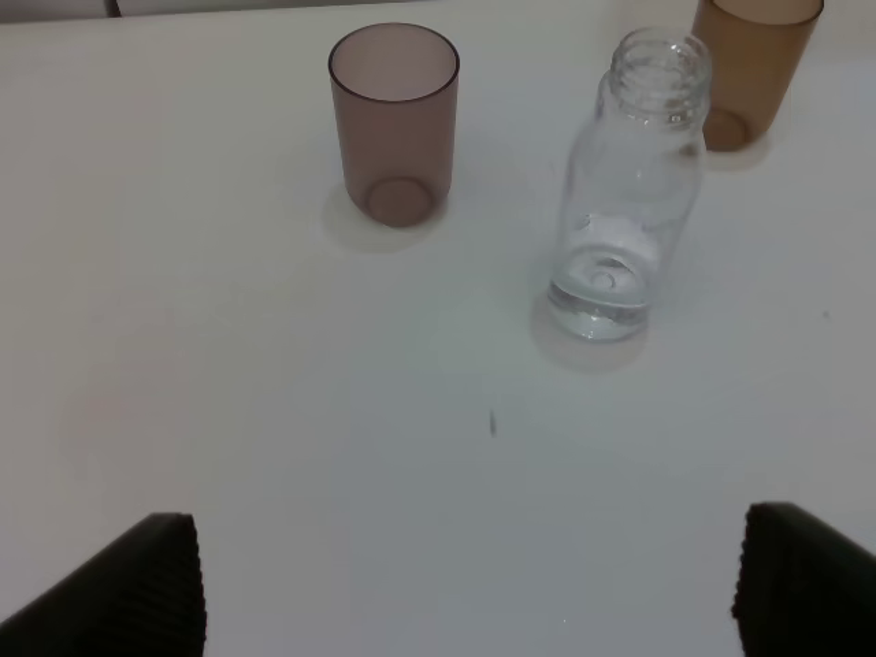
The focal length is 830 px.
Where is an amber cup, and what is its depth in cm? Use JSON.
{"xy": [750, 63], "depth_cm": 46.9}
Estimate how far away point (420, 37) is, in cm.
44.6
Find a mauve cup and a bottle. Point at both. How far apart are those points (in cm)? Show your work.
Mauve cup: pixel (393, 123), depth: about 41.6 cm
Bottle: pixel (630, 186), depth: about 35.9 cm
Difference in the image plane: about 11.4 cm
Depth difference = 41.6 - 35.9 = 5.7 cm
Distance = sqrt(difference in the image plane^2 + depth difference^2) = sqrt(11.4^2 + 5.7^2) = 12.7 cm
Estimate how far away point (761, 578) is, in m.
0.109
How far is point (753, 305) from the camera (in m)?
0.448
